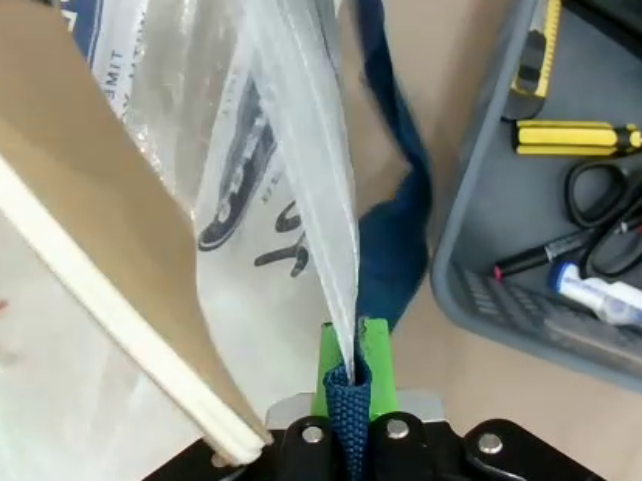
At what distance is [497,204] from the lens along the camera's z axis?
1.093 feet

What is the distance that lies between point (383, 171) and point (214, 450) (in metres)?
0.259

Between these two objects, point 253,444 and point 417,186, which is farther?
point 417,186

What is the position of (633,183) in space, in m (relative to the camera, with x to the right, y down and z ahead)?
(0.195, -0.033, 0.312)

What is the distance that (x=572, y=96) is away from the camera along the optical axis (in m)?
0.321

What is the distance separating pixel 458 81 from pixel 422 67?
0.023 metres

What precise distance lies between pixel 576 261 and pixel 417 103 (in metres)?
0.137

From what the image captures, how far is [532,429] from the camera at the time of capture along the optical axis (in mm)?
348

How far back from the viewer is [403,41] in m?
0.326

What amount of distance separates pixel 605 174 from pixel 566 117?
1.73 inches

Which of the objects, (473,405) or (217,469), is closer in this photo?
(217,469)

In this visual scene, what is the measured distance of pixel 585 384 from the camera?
34.1cm

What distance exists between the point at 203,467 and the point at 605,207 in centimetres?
30.8

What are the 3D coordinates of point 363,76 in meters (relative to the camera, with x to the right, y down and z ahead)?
(0.026, -0.097, 0.324)

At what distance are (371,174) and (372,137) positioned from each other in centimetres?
2.3

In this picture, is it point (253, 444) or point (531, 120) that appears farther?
point (531, 120)

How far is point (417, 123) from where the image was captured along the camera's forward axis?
13.03 inches

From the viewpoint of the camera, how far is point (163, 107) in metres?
0.312

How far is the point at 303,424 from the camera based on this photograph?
104 millimetres

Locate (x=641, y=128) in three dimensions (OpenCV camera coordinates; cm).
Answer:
(20.9, -7.0, 31.8)

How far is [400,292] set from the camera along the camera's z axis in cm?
31.6
